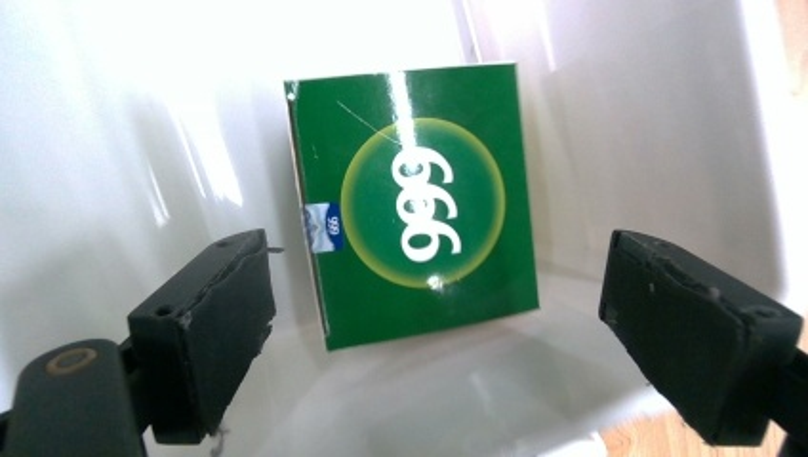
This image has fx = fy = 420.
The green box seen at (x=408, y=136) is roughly 73 mm across.
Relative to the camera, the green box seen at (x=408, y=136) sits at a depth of 130 mm.
